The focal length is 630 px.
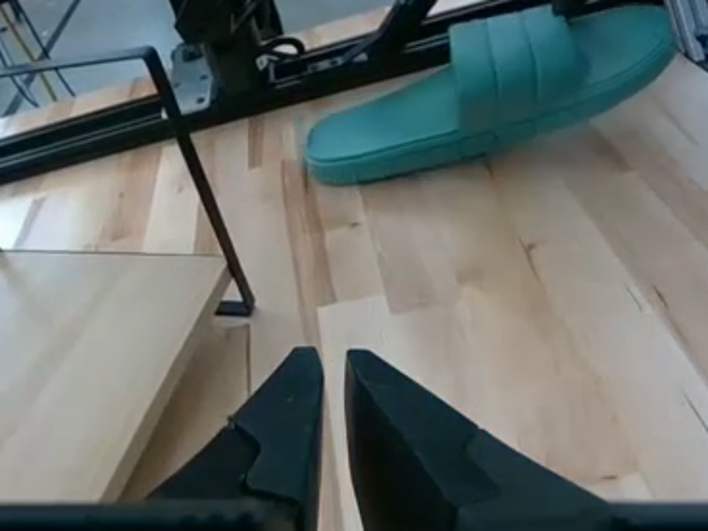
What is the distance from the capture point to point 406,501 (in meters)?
0.071

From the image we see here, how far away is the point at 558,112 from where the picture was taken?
16.46 inches

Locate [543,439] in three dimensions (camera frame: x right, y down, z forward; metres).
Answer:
(0.087, 0.082, 0.304)

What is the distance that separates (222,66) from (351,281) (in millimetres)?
286

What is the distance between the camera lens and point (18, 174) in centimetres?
60.2

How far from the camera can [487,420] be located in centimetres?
31.7

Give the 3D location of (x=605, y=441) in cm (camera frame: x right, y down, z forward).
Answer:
(11.3, 8.0, 29.9)

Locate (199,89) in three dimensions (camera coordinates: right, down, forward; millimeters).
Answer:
(-155, -176, 608)

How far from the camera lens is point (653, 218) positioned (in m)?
0.400

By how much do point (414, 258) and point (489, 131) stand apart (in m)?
0.104

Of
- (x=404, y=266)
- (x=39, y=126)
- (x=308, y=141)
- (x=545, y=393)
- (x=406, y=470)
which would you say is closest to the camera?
(x=406, y=470)

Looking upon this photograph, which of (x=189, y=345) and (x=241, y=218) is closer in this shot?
(x=189, y=345)

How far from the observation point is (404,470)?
0.234 ft

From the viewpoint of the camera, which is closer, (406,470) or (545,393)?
(406,470)

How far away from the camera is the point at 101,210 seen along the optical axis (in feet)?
1.736

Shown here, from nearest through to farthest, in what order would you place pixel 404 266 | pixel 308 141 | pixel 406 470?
pixel 406 470 → pixel 404 266 → pixel 308 141

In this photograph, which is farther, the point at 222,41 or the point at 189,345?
the point at 222,41

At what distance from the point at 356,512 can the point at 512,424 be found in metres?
0.087

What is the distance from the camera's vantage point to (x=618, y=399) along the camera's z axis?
31.4cm

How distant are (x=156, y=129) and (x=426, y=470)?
0.589 metres

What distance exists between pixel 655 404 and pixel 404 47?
0.402 meters

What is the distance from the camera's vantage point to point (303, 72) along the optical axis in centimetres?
61.7

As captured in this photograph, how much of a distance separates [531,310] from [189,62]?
0.469 meters
